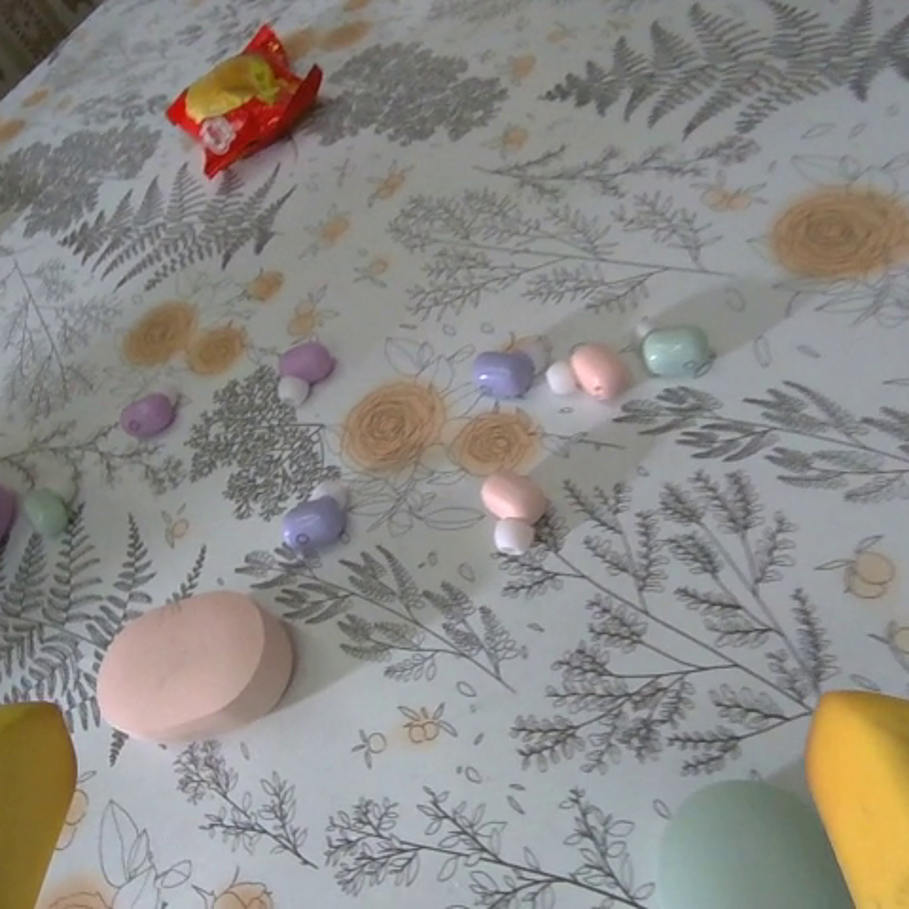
After a horizontal flip of this frame, like a selfie preview, where would the green case seen at [745, 855] appear: right or left?
left
If the camera pans right, will the pink case seen at [199, 663] drift toward the middle of the frame?
no
Suppose the planner flips the frame vertically. Which side, right or left, holds the pink case seen at [199, 663]?
left
